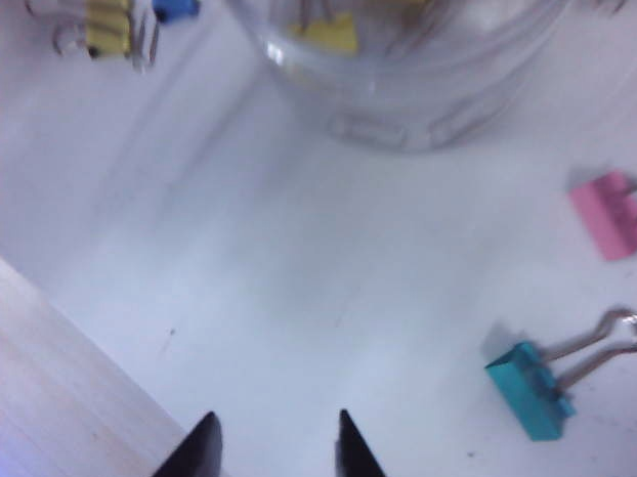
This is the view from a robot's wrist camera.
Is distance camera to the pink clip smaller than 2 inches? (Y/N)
N.
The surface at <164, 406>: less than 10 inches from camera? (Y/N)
Y.
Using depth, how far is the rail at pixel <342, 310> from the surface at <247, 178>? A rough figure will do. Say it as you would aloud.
No rail in view.
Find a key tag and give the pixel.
Not visible.
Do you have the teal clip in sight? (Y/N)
Y.
